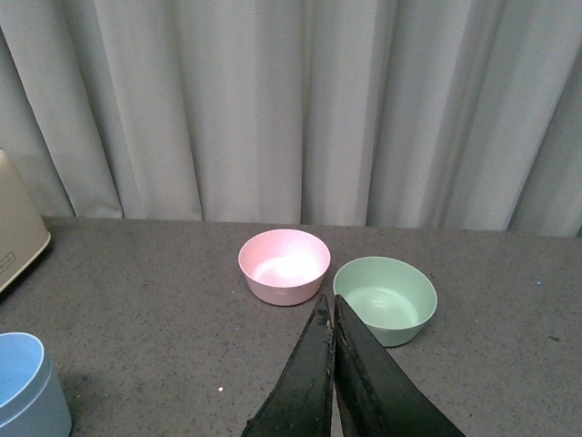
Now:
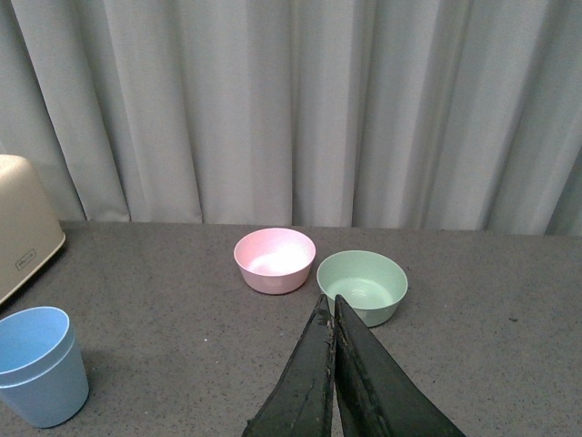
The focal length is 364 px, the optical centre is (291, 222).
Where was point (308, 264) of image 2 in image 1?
[323, 272]
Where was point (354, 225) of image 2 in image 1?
[368, 224]
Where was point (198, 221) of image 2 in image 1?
[198, 219]
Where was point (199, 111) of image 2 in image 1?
[199, 97]
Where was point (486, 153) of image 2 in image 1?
[519, 147]
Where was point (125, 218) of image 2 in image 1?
[118, 215]
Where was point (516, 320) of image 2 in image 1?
[557, 339]
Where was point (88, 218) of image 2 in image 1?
[77, 214]
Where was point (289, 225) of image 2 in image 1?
[298, 223]
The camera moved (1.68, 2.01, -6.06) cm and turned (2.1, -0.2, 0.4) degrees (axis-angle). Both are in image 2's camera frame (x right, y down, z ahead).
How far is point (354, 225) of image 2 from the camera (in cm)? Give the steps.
Same point in image 1: (368, 224)
Lens distortion: small
With the camera's turn undone = (368, 224) rotated by (-2.1, 0.2, -0.4) degrees = (369, 237)
Shift in x = 369 − 354 = 15 px
Pixels from centre = 369 − 291 = 78 px
Depth = (focal length × move right − pixels from centre × move ahead) / shift = (364 × 1.68 − 78 × (-6.06)) / 15 = (611.52 − (-472.68)) / 15 = 1084.2 / 15 = 72.3 cm
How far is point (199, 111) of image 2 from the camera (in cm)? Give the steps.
Same point in image 1: (199, 97)
Lens distortion: small
With the camera's turn undone = (199, 97) rotated by (-2.1, 0.2, -0.4) degrees = (201, 112)
Shift in x = 201 − 199 = 2 px, too small to triangulate
Depth by eye ≈ 58.9 cm
